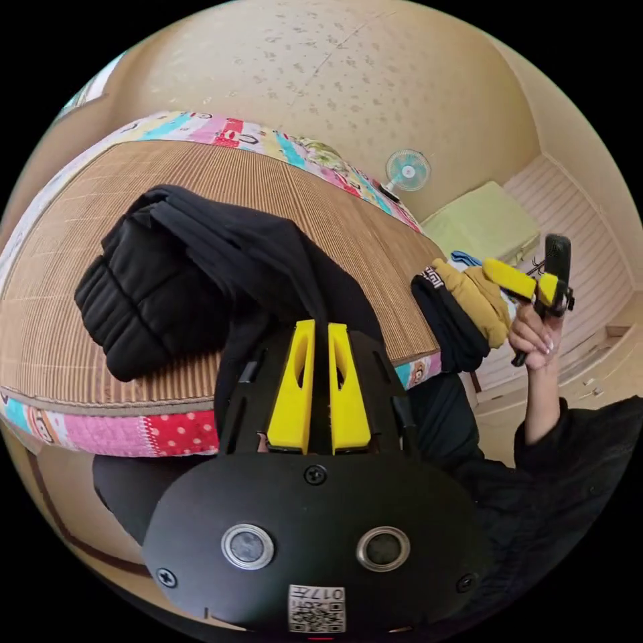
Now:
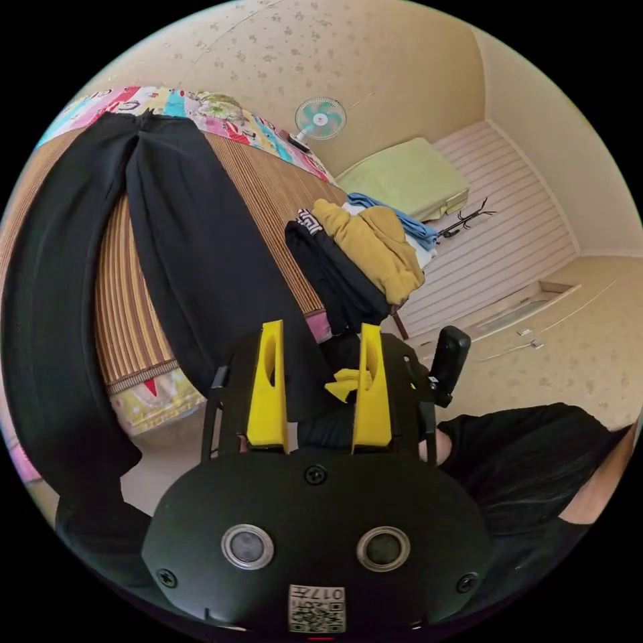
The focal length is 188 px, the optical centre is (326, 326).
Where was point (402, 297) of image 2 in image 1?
[500, 343]
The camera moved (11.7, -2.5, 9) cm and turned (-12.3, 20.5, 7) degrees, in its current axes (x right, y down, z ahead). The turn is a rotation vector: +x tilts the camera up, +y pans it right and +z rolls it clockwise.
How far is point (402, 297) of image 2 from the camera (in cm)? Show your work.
Same point in image 1: (500, 343)
Lens distortion: too large to triangulate
Estimated depth ≈ 36.6 cm
